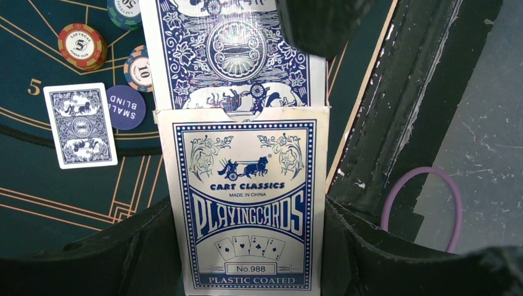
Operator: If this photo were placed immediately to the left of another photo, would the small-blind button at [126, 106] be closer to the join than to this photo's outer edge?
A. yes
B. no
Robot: B
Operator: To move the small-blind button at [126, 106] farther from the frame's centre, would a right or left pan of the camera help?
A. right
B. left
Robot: A
